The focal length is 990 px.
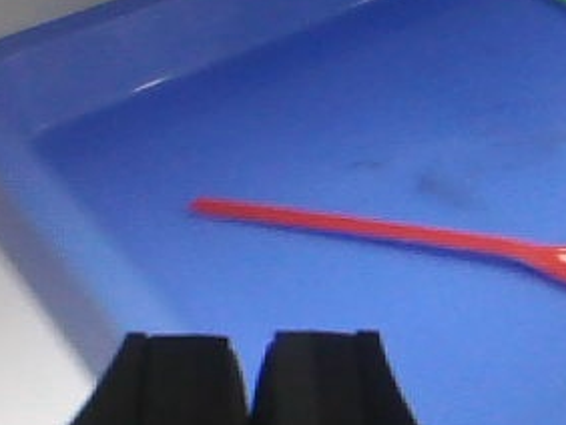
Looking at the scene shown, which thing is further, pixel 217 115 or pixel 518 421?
pixel 217 115

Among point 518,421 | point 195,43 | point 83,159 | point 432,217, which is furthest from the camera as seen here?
point 195,43

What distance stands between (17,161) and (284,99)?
0.361 ft

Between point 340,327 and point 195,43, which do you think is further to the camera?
point 195,43

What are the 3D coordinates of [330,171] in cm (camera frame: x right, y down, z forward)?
(1.6, -1.4, 32.7)

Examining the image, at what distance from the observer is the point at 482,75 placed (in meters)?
0.368

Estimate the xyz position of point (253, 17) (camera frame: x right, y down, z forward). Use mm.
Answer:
(-11, -78, 388)

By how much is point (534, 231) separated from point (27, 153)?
0.154 m

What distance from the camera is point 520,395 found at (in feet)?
0.831

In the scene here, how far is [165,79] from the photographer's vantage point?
373mm

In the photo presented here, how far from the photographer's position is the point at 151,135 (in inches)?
13.63

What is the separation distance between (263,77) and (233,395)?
0.916ft

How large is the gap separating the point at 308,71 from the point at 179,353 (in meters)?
0.274

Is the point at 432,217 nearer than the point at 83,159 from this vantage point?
Yes

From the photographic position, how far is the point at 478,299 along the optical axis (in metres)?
0.279

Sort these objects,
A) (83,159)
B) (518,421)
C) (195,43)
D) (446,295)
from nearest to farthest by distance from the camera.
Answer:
(518,421), (446,295), (83,159), (195,43)

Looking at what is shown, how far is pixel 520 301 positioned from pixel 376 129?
9.2 centimetres

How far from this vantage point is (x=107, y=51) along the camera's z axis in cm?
36.0

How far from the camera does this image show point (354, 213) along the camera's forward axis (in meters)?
0.310

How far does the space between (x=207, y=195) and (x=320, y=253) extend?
0.045m

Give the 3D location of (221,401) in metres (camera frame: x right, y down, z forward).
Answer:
(-0.006, 0.019, 0.103)

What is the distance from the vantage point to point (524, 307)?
10.89 inches

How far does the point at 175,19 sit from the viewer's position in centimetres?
37.2
